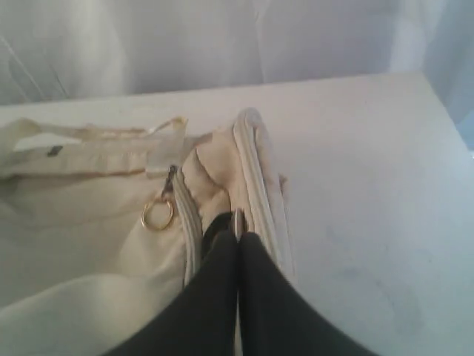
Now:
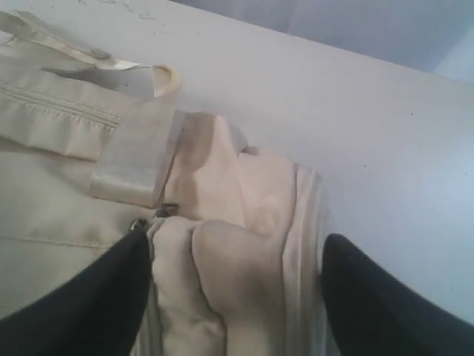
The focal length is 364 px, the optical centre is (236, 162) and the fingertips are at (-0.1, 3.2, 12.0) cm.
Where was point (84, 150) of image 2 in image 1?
[139, 165]
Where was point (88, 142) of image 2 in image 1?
[140, 161]
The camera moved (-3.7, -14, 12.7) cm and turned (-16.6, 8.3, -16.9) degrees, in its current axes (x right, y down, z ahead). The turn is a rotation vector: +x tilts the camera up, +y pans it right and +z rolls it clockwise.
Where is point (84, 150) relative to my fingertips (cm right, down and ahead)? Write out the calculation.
In image 1: (139, 165)
Lens distortion: small
Without the rotation = (139, 165) rotated by (16.6, -8.3, 16.9) degrees = (94, 15)
Parallax in y = 15 - 150 = -135 px
Pixels from centre = 15 - 162 = -147 px
Depth = (focal length * move down - pixels from centre * move ahead) / parallax = (364 * (-14) - (-147) * 12.7) / (-135) = (-5096 - (-1866.9)) / (-135) = -3229.1 / (-135) = 23.9 cm
Right of the camera = (x - centre x) * depth / focal length = (84 - 236) * 23.9 / 364 = -10.0 cm
Down from the camera = (y - centre y) * depth / focal length = (150 - 162) * 23.9 / 364 = -0.8 cm
From the fingertips = (right, down, depth) - fingertips = (-10.0, -0.8, 23.9) - (-0.1, 3.2, 12.0) = (-9.9, -4.0, 11.9) cm
Between the fingers? no
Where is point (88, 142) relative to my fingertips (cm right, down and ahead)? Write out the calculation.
In image 1: (140, 161)
Lens distortion: small
Without the rotation = (140, 161) rotated by (16.6, -8.3, 16.9) degrees = (96, 11)
Parallax in y = 11 - 142 = -131 px
Pixels from centre = 11 - 162 = -151 px
Depth = (focal length * move down - pixels from centre * move ahead) / parallax = (364 * (-14) - (-151) * 12.7) / (-131) = (-5096 - (-1917.7)) / (-131) = -3178.3 / (-131) = 24.3 cm
Right of the camera = (x - centre x) * depth / focal length = (88 - 236) * 24.3 / 364 = -9.9 cm
Down from the camera = (y - centre y) * depth / focal length = (142 - 162) * 24.3 / 364 = -1.3 cm
From the fingertips = (right, down, depth) - fingertips = (-9.9, -1.3, 24.3) - (-0.1, 3.2, 12.0) = (-9.8, -4.5, 12.3) cm
Between the fingers? no
